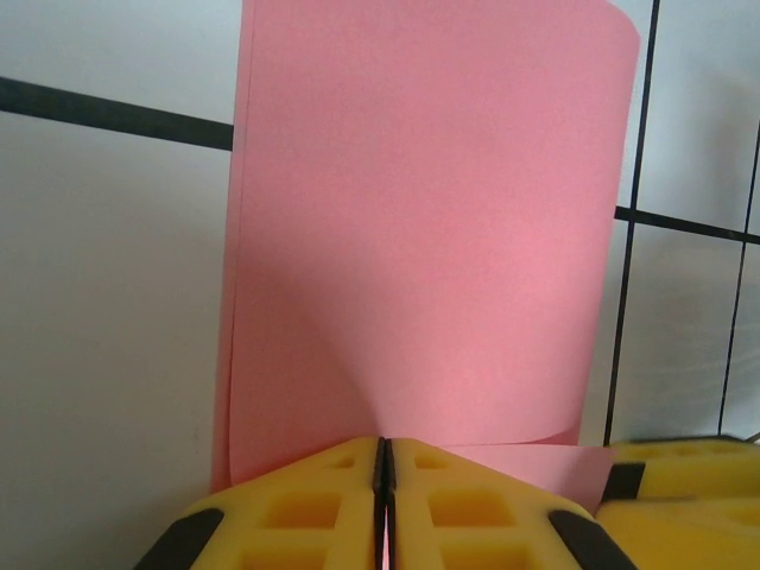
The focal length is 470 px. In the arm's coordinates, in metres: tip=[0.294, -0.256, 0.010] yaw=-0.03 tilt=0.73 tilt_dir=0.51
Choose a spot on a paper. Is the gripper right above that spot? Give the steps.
Paper: at (429, 153)
Where the gripper would land: (374, 452)
Offset right in the image ≈ 0.013 m
Offset up in the image ≈ 0.060 m
Image right, in the arm's axes = (cos(yaw), sin(yaw)) = (cos(-0.03), sin(-0.03)) = (1.000, -0.030)
Image up, in the arm's axes = (-sin(yaw), cos(yaw)) = (0.030, 1.000)
Move = offset right · image right + offset up · image up = 0.013 · (1.000, -0.030) + 0.060 · (0.030, 1.000) = (0.015, 0.060) m
New position = tip + move = (0.294, -0.256) + (0.015, 0.060) = (0.309, -0.196) m
Distance to move = √(0.015² + 0.060²) = 0.062 m
Lined up (within 0.02 m)? 0.062 ≥ 0.02, so no
